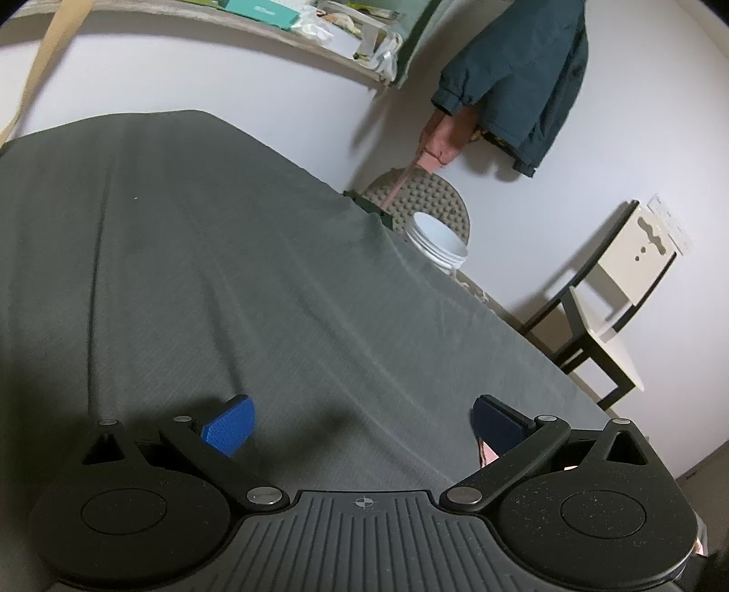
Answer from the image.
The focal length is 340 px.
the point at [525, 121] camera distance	35 inches
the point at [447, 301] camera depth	13 inches
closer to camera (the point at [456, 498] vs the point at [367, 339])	the point at [456, 498]
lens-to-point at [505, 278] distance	59 inches
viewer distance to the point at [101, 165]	8 inches
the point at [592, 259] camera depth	47 inches
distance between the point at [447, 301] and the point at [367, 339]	5 inches
